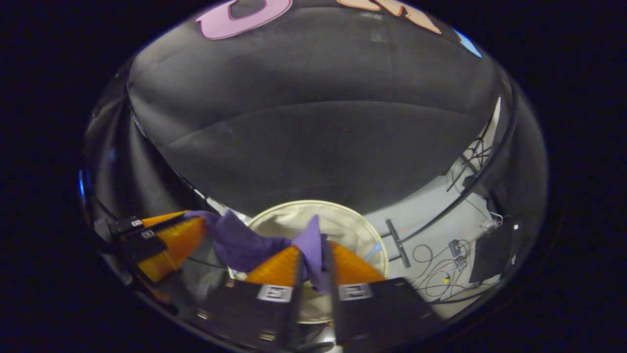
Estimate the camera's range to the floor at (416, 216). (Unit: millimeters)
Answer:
Looks like 761mm.
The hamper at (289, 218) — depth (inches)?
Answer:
Roughly 16.6in from the viewpoint.
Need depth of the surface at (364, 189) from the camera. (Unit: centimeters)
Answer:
About 61.3cm.
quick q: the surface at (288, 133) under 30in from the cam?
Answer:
Yes.
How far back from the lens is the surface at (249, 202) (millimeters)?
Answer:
Estimated at 600mm.
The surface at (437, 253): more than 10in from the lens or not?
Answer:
Yes.
